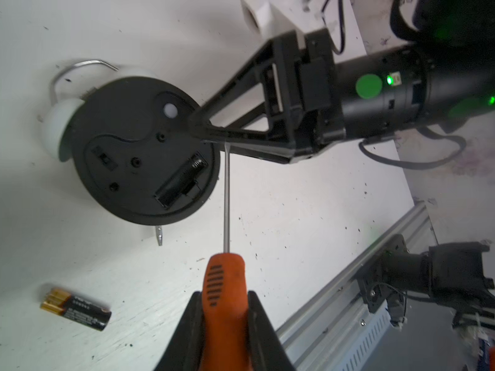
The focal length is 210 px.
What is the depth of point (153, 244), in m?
0.21
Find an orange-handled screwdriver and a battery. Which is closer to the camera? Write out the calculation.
Orange-handled screwdriver: at (224, 275), depth ≈ 8.3 cm
Battery: at (75, 308), depth ≈ 16.6 cm
Comparison: 8.3 < 16.6
Answer: orange-handled screwdriver
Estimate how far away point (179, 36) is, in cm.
26.7
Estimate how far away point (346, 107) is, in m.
0.14
